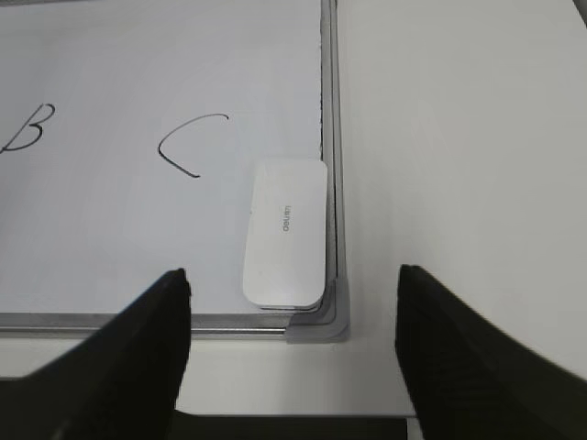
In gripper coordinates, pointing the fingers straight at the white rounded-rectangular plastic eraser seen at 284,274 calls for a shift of 2 millimetres left and 113 millimetres down.
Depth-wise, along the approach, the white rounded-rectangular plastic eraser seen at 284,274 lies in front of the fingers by 183 millimetres.
